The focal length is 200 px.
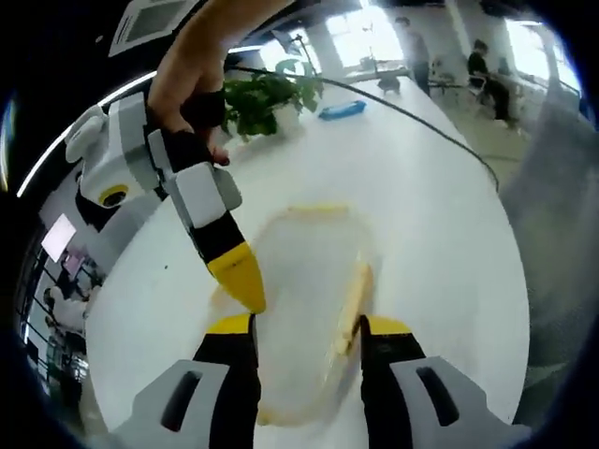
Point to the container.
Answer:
(309, 309)

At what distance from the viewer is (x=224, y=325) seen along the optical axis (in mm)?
84

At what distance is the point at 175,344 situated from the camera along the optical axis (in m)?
0.212

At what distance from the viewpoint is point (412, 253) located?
0.647 feet

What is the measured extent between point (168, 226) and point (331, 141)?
1.862ft

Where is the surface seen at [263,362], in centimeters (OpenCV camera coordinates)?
(-4.5, 14.6, 17.3)

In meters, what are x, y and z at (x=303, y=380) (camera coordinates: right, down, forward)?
(-0.002, 0.146, 0.147)

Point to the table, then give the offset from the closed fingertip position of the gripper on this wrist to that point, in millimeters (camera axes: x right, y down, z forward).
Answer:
(421, 187), offset (177, -109, 134)

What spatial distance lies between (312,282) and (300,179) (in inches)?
9.96

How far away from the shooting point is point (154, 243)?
50.0cm

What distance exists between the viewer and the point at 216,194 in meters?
0.101

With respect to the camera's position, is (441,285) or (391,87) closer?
(441,285)

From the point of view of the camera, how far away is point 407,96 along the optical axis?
0.601 metres

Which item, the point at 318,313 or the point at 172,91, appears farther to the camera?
the point at 318,313

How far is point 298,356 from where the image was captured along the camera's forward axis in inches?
6.61

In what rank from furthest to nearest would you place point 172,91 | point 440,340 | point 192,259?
point 192,259
point 440,340
point 172,91

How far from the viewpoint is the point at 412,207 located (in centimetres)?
24.1

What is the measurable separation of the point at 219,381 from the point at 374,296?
6.69 inches

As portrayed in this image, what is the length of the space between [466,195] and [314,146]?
40.3 cm
